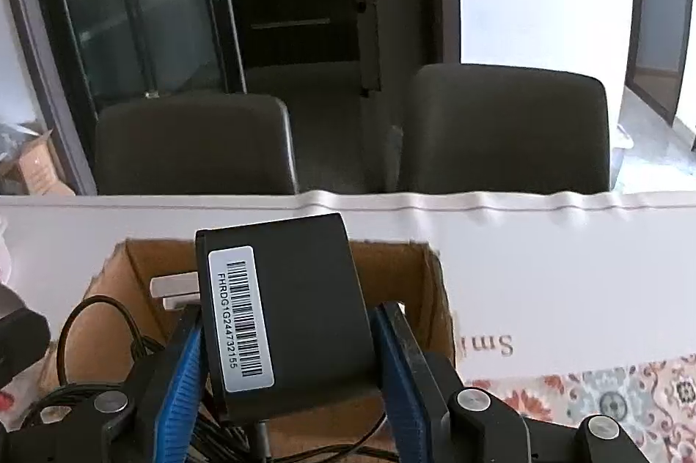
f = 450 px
Planning a pinch grasp on the black power adapter: how wide is it?
Options: 1.5 in | 3.2 in
1.5 in
Find the distance between the black power adapter and the camera.
Options: 7.3 in | 13.1 in | 4.1 in | 23.5 in
4.1 in
Tell me how far into the scene the cardboard box seen at [394, 271] sits, measured from the camera.
Options: 29.4 in | 11.8 in | 18.6 in | 46.5 in
11.8 in
